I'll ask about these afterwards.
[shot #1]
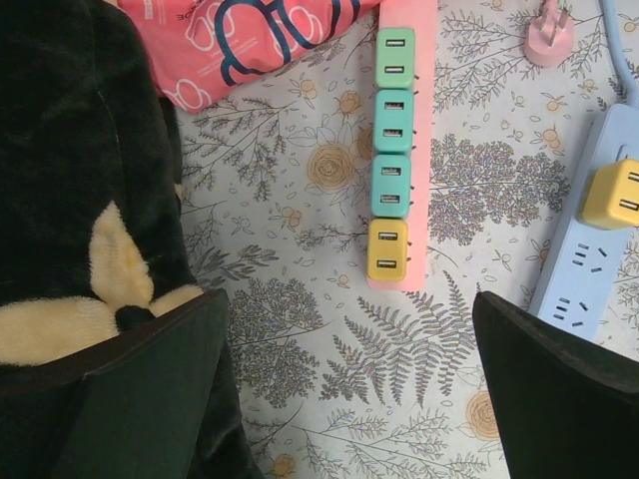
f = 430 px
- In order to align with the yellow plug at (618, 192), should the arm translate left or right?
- Right for the yellow plug at (618, 192).
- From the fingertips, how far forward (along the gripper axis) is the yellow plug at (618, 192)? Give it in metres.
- 0.115m in the pointing direction.
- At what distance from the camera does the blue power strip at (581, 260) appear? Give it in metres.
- It's 0.312m away.
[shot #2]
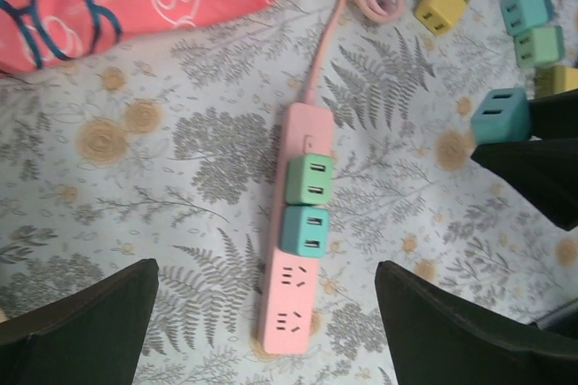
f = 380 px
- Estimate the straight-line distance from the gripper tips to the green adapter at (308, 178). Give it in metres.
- The gap is 0.164m.
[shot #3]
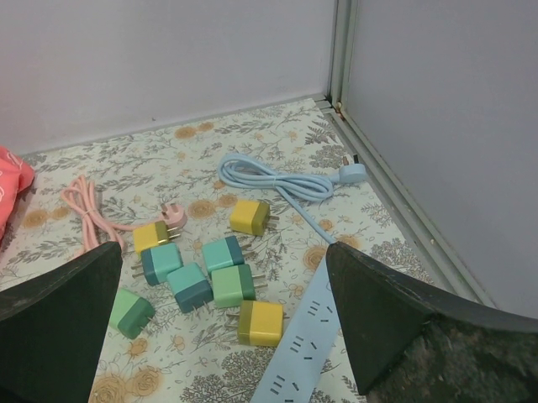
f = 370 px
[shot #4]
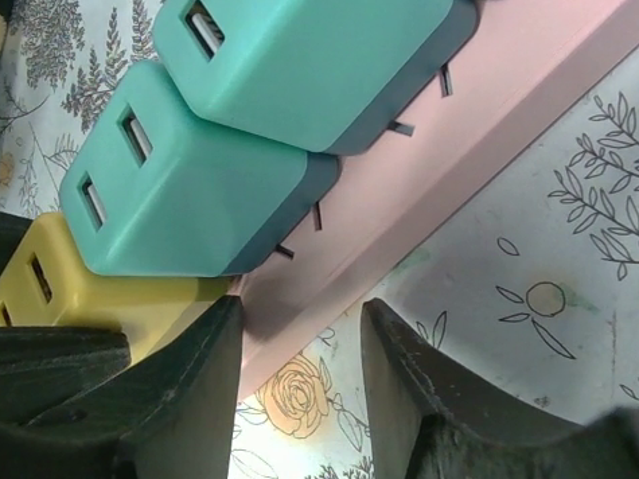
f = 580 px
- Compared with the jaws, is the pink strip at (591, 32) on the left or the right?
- It's right for the pink strip at (591, 32).
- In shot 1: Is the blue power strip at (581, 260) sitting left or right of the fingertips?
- The blue power strip at (581, 260)? right.
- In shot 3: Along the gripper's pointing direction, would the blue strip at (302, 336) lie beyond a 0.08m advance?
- no
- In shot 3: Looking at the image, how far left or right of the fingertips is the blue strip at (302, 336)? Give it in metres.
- 0.075m right or so.
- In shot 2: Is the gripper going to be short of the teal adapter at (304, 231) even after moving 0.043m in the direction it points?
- yes
